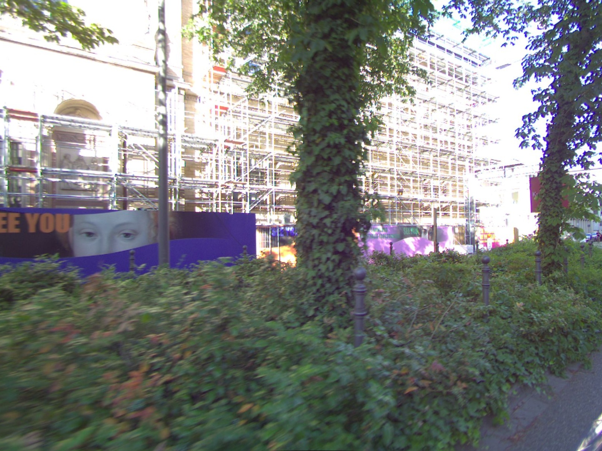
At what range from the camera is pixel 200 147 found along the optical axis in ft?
66.9

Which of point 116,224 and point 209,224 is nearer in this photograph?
point 116,224

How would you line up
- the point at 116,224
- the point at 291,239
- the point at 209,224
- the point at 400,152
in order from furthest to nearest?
the point at 400,152 → the point at 209,224 → the point at 116,224 → the point at 291,239

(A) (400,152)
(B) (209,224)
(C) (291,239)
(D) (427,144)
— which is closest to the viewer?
(C) (291,239)

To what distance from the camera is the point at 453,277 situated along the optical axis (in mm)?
6012

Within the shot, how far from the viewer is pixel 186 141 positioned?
62.2 feet

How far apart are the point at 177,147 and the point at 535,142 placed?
17.3 meters

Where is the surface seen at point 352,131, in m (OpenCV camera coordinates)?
(0.54, -0.94, 3.85)

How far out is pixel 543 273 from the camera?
6855 mm

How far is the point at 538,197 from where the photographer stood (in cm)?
698

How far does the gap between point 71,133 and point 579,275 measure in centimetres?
1982

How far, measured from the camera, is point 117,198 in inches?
651

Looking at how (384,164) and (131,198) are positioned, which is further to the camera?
(384,164)

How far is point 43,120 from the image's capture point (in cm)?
1542

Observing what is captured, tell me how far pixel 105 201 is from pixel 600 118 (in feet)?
61.9

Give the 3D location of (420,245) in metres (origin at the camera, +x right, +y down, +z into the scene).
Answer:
(6.83, 1.14, 21.05)

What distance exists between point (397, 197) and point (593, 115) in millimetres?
20533

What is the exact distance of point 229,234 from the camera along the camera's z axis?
9.33 meters

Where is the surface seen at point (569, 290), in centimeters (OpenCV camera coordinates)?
(455, 107, 615)

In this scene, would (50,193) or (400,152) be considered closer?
(50,193)

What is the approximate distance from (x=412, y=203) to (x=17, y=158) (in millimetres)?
26109

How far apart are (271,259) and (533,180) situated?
14.8 meters

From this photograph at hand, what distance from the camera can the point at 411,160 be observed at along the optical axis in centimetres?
2849
